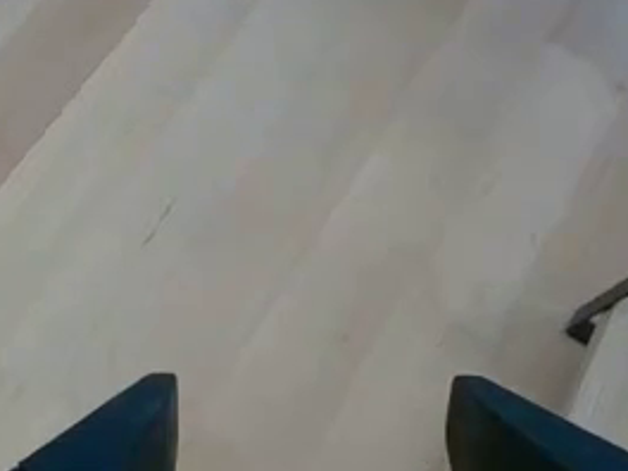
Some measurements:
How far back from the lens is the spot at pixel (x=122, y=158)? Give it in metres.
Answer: Its depth is about 0.375 m.
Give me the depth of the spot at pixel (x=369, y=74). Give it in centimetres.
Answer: It's roughly 41.1 cm from the lens.
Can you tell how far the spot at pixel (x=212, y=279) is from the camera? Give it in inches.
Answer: Roughly 14.1 in.
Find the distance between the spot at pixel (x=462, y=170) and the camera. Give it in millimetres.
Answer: Roughly 396 mm.
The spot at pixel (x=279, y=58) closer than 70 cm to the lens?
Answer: Yes.
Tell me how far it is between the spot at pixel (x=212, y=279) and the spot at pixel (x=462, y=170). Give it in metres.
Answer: The distance is about 0.137 m.
